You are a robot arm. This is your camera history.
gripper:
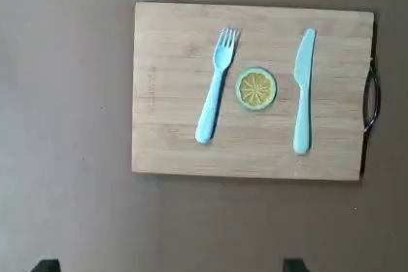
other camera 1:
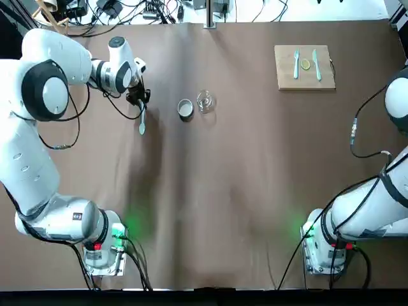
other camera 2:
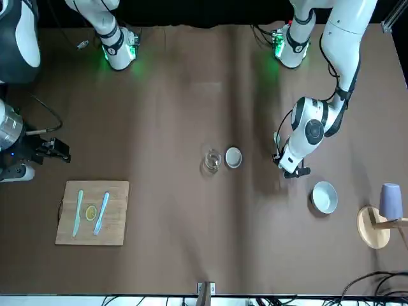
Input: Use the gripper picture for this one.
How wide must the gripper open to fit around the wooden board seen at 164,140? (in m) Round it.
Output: 0.24 m
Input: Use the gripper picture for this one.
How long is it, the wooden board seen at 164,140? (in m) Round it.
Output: 0.35 m
